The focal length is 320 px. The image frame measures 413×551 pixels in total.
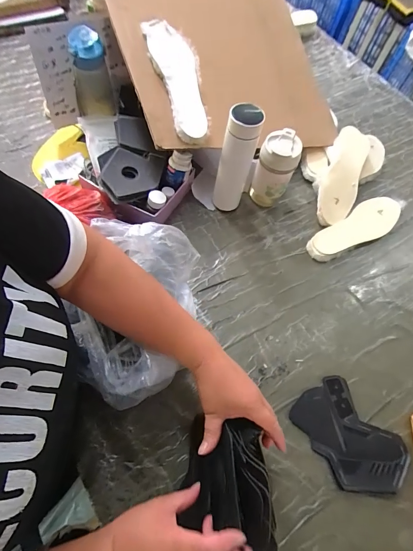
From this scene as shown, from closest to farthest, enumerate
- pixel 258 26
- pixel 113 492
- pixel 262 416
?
1. pixel 262 416
2. pixel 113 492
3. pixel 258 26

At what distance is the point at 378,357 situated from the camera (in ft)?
2.024

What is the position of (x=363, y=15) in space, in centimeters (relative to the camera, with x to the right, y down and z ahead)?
(88.8, -147.1, 186.8)

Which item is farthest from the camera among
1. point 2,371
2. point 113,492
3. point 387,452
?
point 387,452

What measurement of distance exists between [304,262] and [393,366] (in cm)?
26.8

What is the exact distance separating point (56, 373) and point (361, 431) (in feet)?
1.682

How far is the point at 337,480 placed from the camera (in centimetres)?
50.4

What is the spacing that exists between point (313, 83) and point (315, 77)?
14mm

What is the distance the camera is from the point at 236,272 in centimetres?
68.4

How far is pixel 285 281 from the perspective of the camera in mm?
685

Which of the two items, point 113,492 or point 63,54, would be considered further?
point 63,54

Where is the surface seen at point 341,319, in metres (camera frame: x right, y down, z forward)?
(0.275, 0.091, 0.650)

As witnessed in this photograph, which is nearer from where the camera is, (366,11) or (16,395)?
(16,395)

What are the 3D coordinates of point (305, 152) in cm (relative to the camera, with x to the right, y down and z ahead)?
(25.0, -30.9, 81.6)

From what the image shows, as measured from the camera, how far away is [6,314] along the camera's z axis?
0.822ft

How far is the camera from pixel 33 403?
27.0 cm

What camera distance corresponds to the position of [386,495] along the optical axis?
500 mm

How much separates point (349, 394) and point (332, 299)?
19.2cm

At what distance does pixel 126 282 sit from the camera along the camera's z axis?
38.2 cm

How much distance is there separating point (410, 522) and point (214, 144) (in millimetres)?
734

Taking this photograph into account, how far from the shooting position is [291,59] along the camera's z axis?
973mm

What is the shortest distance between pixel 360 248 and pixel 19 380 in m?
0.710

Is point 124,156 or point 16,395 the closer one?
point 16,395
